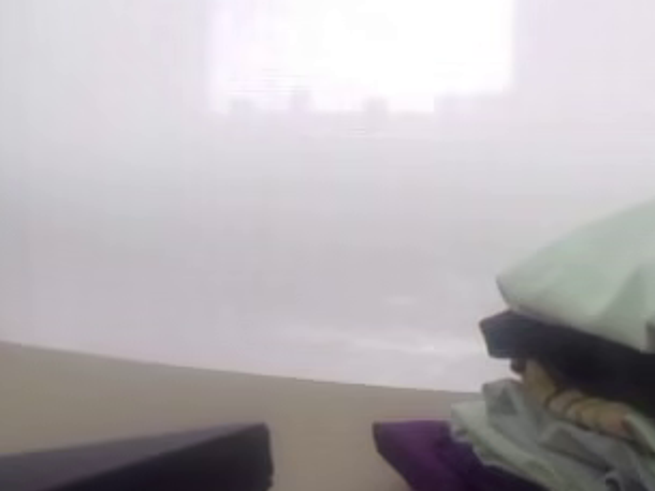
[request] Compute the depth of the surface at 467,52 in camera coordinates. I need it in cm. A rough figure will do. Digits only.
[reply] 64
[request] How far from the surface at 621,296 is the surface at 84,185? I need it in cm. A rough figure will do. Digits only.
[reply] 66
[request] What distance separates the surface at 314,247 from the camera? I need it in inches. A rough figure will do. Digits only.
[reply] 28
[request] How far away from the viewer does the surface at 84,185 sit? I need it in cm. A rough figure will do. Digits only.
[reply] 78
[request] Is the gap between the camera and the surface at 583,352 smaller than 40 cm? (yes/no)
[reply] Yes
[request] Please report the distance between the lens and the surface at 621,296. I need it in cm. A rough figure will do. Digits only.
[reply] 24
